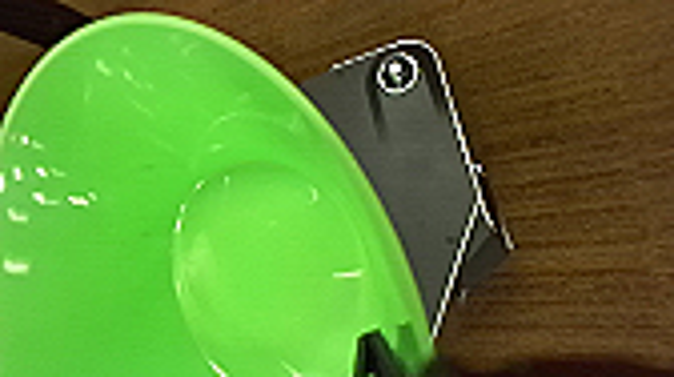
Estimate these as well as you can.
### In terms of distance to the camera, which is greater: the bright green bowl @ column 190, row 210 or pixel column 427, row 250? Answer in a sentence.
Comparing the bright green bowl @ column 190, row 210 with pixel column 427, row 250, the object at greater depth is pixel column 427, row 250.

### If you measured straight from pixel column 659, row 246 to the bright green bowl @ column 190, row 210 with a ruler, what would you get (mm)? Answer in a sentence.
The estimated distance from the bright green bowl @ column 190, row 210 to pixel column 659, row 246 is 724 millimeters.

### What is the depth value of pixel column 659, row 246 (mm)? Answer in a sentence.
Judging by eye, pixel column 659, row 246 is 584 millimeters from the camera.

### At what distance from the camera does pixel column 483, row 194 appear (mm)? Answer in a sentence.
The estimated depth of pixel column 483, row 194 from the camera is 466 millimeters.

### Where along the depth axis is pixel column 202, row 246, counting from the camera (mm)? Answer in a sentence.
The depth of pixel column 202, row 246 is 179 millimeters.

